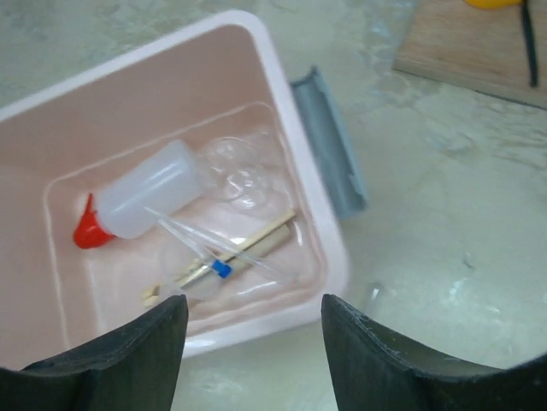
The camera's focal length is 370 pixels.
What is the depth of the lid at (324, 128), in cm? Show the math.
Actual size ≈ 10.2 cm
Opposite edges: (306, 75), (354, 214)
Size in pixels = sqrt((354 - 306)^2 + (214 - 75)^2) = 147 px
Depth = focal length * actual size / size in pixels = 370 * 10.2 / 147 = 25.7 cm
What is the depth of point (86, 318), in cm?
39.3
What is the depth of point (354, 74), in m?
0.378
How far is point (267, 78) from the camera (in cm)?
23.8
